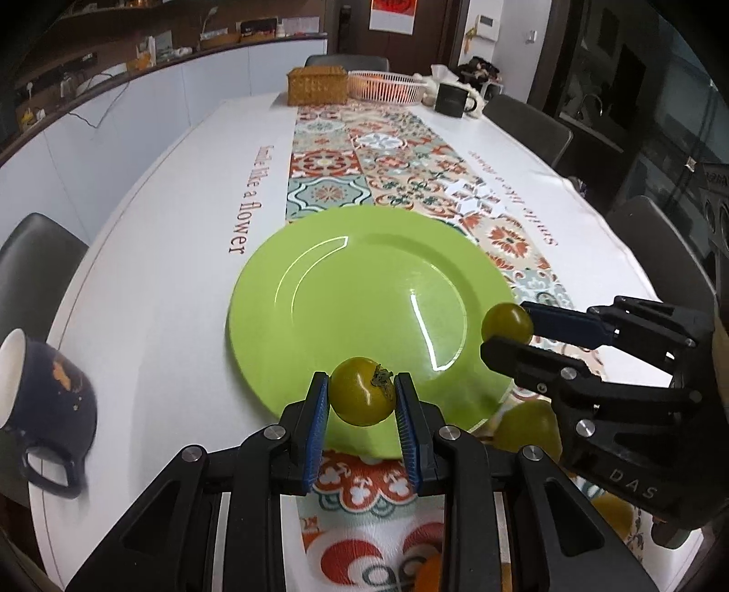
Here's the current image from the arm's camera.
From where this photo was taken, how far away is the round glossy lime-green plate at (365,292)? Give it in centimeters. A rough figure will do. Maybe 22 centimetres.
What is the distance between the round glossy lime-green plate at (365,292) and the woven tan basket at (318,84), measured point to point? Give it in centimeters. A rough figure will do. The distance is about 64 centimetres.
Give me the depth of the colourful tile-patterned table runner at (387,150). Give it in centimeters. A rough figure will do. The colourful tile-patterned table runner at (387,150) sits about 40 centimetres away.
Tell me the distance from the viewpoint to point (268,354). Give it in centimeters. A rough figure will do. Roughly 17 centimetres.
